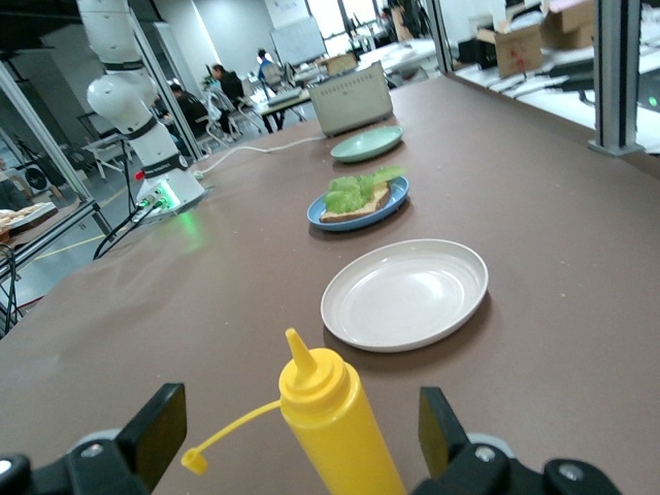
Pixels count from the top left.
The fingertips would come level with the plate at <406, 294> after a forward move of 321 mm.
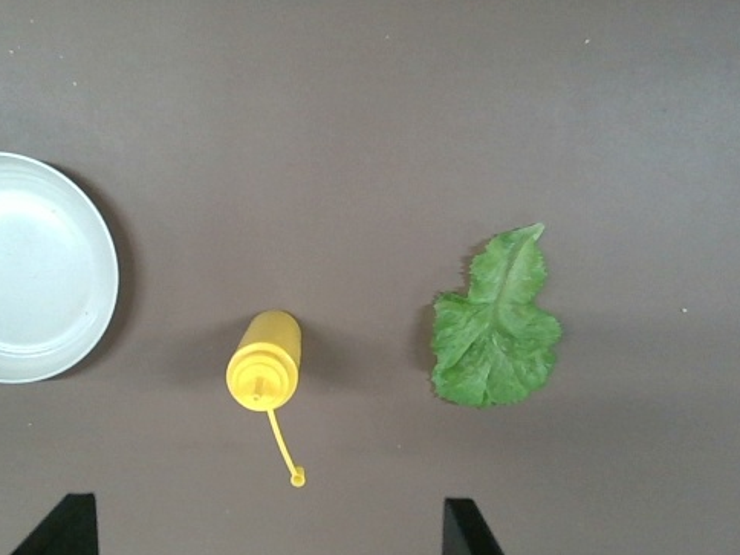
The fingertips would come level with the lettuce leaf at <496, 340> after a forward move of 355 mm.
